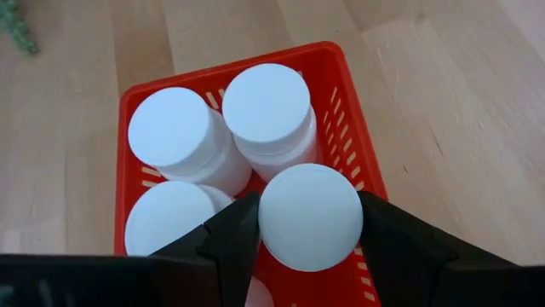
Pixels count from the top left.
How wide must the gripper open to fit around the upright pill bottle, in m?
Probably around 0.033 m.
So how far away from us is the upright pill bottle in this picture, in m?
Around 0.089 m.
